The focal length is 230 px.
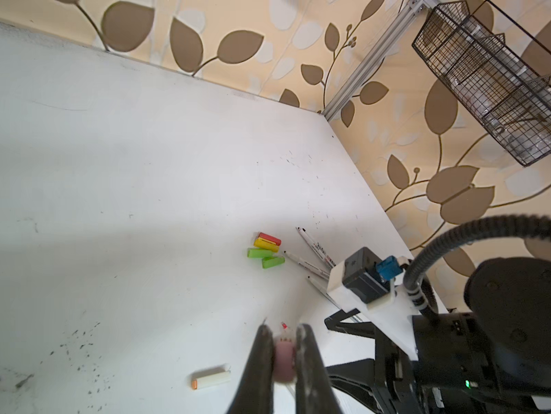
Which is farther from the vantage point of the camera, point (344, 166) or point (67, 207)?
point (344, 166)

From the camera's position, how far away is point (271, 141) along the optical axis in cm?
55.9

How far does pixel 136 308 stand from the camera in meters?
0.251

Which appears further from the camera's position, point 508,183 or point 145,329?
point 508,183

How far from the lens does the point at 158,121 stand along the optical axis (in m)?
0.403

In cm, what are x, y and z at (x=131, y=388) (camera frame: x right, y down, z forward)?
(-13.2, 15.6, 21.7)

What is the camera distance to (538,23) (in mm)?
481

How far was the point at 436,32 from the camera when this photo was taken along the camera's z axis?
57.5 cm

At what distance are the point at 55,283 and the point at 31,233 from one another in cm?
5.5

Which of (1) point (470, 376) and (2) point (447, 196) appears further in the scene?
(2) point (447, 196)

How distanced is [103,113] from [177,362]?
0.339m

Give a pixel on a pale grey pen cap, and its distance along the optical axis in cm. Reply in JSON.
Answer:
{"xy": [283, 360], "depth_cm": 8.0}

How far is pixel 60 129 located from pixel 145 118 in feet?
0.372

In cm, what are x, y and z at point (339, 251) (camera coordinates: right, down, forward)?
(13.7, 8.8, 48.3)

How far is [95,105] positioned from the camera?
1.158 ft

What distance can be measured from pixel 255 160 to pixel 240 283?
0.251 meters

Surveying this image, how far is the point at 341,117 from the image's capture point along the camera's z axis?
34.27 inches

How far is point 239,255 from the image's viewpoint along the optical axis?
350mm
